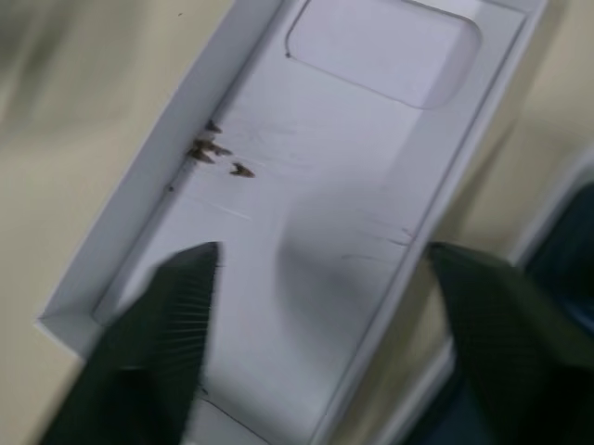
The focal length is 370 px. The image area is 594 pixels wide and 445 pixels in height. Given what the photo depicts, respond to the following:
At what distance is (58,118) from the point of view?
0.539ft

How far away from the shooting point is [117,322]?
6.5 cm

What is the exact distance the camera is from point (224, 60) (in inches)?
5.75

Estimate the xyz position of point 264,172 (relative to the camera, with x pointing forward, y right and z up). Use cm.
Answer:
(13.9, -1.0, 1.9)

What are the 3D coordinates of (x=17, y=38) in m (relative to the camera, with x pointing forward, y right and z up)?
(0.181, -0.137, 0.092)

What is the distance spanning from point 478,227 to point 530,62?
0.207ft

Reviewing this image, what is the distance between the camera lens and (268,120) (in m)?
0.143

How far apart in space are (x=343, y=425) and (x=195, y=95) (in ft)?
0.426

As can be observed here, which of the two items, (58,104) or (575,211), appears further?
(58,104)

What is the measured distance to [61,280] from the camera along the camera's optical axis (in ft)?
0.422

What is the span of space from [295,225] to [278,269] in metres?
0.017

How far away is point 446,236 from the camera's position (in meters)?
0.122

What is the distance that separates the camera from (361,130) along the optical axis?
5.33 inches

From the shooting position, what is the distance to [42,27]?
0.588 ft

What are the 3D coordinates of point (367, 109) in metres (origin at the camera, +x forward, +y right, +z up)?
(0.137, 0.028, 0.042)

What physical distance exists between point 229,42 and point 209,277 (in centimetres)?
10.2

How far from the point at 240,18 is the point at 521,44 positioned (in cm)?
10.5

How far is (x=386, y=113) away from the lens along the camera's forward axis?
5.31 inches

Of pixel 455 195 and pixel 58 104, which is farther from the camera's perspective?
pixel 58 104

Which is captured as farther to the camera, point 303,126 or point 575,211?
point 303,126

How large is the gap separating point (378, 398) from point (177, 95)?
0.418ft
